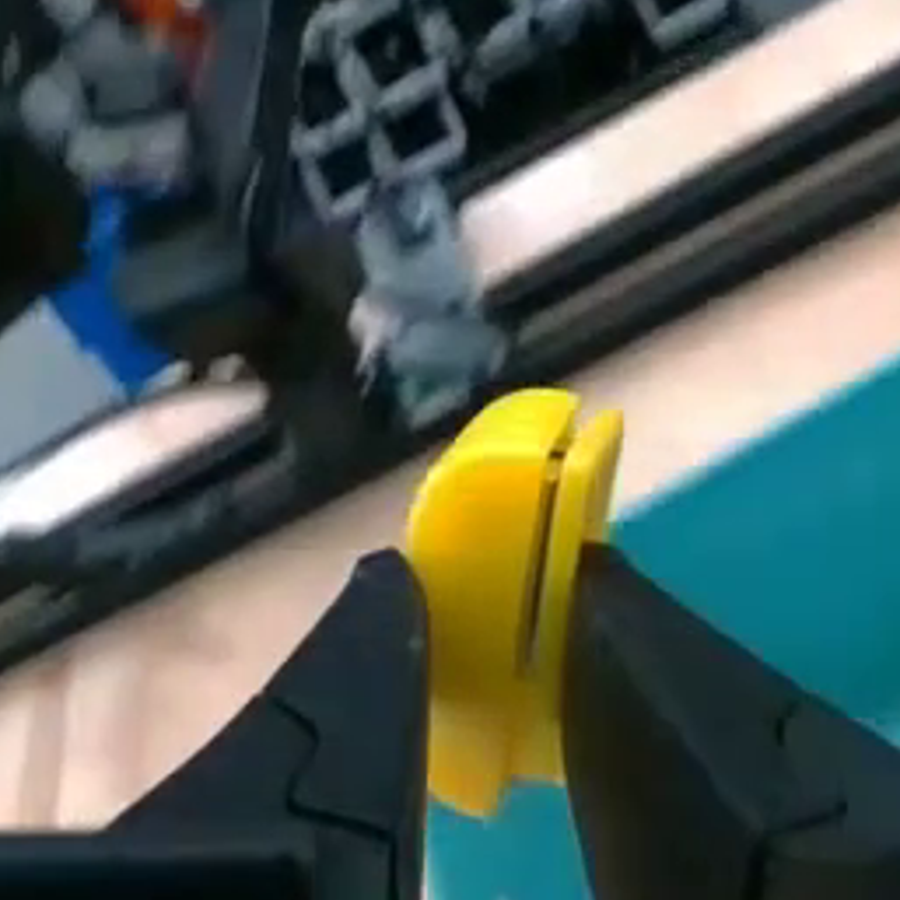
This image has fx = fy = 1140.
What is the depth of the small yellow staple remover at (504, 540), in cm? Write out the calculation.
Physical size ≈ 4.1 cm
Endpoints: (459, 814), (530, 389)
Size in the image = sqrt((530 - 459)^2 + (814 - 389)^2) = 431 px
Distance = focal length * physical size / size in the image = 1140 * 4.1 / 431 = 10.8 cm
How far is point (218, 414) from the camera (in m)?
0.620
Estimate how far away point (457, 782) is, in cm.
10.5
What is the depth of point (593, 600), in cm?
9.1
